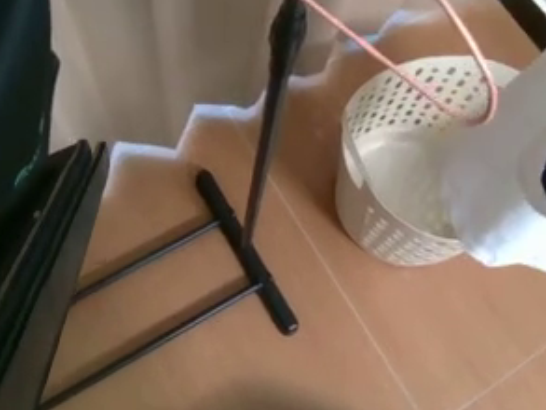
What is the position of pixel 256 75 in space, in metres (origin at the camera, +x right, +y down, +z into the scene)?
(-0.033, -0.280, 1.293)

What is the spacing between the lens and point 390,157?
137.1 centimetres

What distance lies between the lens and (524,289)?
1.337 meters

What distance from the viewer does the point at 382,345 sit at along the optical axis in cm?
126.8

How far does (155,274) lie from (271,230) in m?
0.268

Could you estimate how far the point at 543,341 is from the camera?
1287 millimetres

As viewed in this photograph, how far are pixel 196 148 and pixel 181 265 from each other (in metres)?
0.283

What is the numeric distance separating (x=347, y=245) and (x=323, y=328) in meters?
0.199

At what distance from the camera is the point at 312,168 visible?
1.429 m

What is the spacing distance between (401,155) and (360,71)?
29.0cm

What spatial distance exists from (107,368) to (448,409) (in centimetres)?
67.5

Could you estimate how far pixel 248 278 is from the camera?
129.5 centimetres

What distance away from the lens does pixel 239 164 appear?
4.622ft

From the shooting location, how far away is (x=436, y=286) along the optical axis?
1332 mm

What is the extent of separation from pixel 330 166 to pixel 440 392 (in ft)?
1.795

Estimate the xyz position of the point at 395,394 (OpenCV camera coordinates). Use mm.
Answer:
(248, 375, 1226)

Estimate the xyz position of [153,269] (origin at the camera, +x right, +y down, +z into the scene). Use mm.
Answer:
(-248, 132, 1293)

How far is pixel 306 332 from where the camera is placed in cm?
126.7
